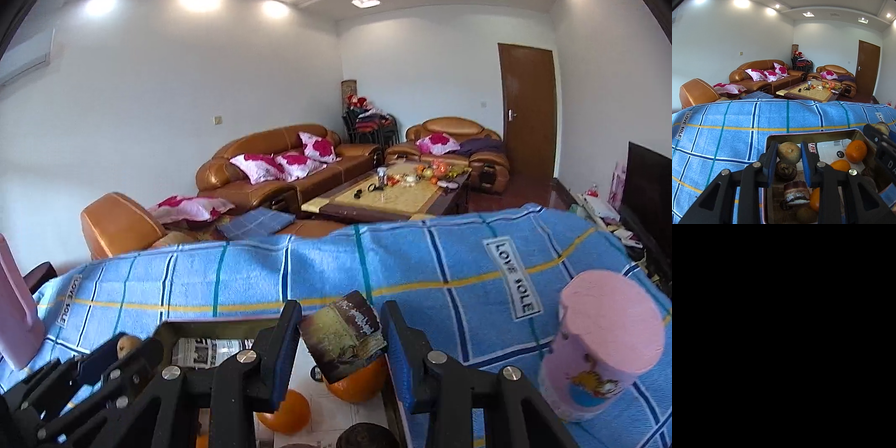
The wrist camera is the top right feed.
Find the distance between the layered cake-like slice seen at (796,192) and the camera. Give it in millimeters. around 100 millimeters
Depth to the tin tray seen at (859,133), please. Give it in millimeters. around 185 millimeters
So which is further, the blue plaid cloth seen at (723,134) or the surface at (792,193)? the blue plaid cloth seen at (723,134)
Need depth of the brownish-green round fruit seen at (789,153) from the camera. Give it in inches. around 3.9 inches
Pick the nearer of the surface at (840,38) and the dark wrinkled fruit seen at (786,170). the dark wrinkled fruit seen at (786,170)
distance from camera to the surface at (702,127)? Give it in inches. around 8.3 inches
